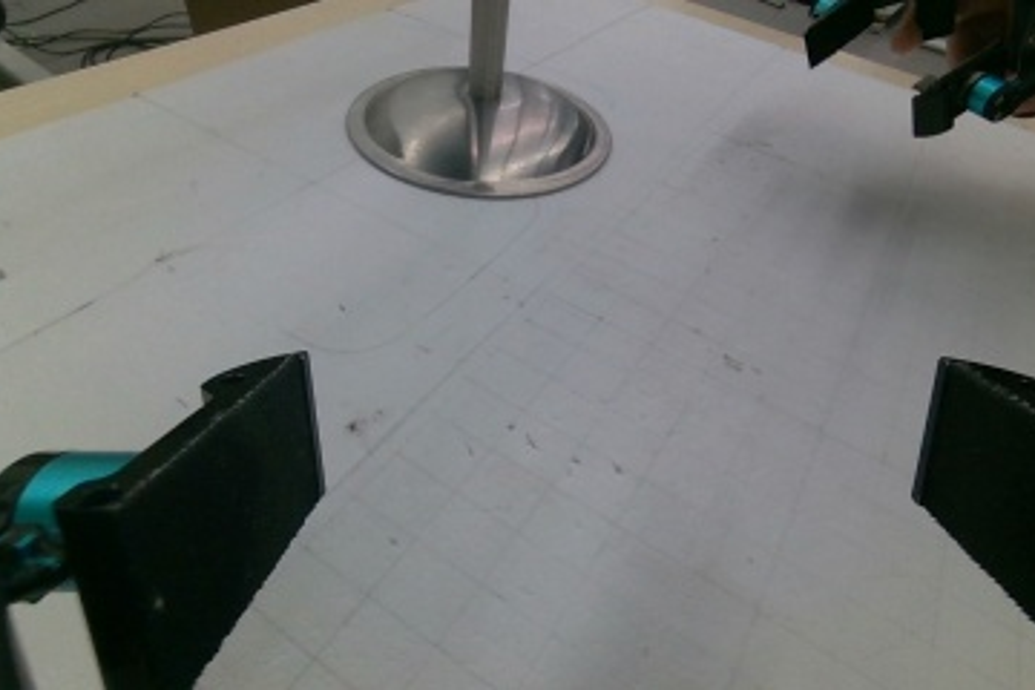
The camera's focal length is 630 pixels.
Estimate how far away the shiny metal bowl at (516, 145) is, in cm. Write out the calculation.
Real span ≈ 14.5 cm
Edges: (348, 124), (612, 143)
Span in the image = √((612 - 348)² + (143 - 124)²) = 265 px
Distance from the camera = focal length × real span / span in the image = 630 × 14.5 / 265 = 34.5 cm
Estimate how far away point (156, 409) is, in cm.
20.0
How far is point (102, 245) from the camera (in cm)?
24.8
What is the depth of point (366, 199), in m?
0.294
